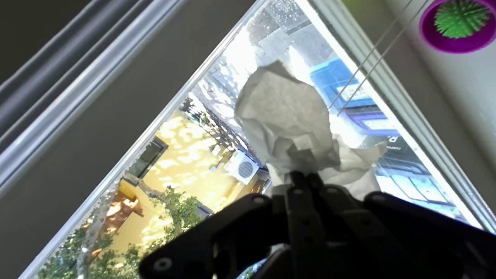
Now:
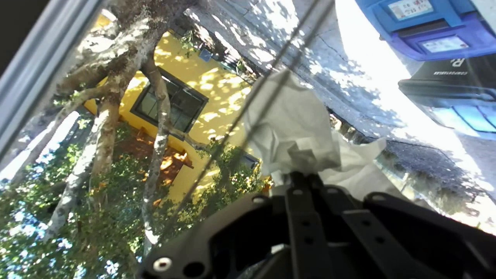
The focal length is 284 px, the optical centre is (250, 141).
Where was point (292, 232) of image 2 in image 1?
on the gripper
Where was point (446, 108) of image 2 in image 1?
[385, 176]
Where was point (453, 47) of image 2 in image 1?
[388, 127]
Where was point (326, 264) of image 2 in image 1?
on the gripper
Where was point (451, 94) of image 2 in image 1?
[388, 165]
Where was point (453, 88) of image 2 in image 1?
[389, 160]
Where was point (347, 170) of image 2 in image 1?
moved
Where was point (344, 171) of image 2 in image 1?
moved
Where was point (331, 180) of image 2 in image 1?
moved
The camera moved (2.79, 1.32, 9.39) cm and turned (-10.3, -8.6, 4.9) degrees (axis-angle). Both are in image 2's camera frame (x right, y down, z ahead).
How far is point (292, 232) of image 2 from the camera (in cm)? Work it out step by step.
In image 1: it moves with the camera, so can't triangulate
Estimated depth ≈ 9.3 cm
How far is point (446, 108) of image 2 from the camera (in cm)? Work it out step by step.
In image 1: (385, 176)
Lens distortion: small
Corrected for the turn = (385, 176) rotated by (10.3, 8.6, -4.9) degrees = (442, 111)
Parallax in x = 442 - 446 = -4 px, too small to triangulate
Estimated depth ≈ 187.5 cm
